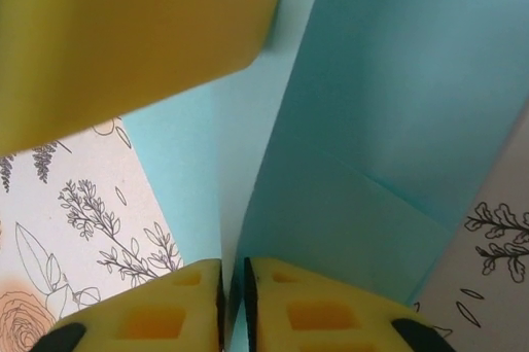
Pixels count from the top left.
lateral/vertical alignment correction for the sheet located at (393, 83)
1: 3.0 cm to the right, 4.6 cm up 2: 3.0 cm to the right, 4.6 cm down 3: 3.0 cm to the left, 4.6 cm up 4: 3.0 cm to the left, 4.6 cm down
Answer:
1
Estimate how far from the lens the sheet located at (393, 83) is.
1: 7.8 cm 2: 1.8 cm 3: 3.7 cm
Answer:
1
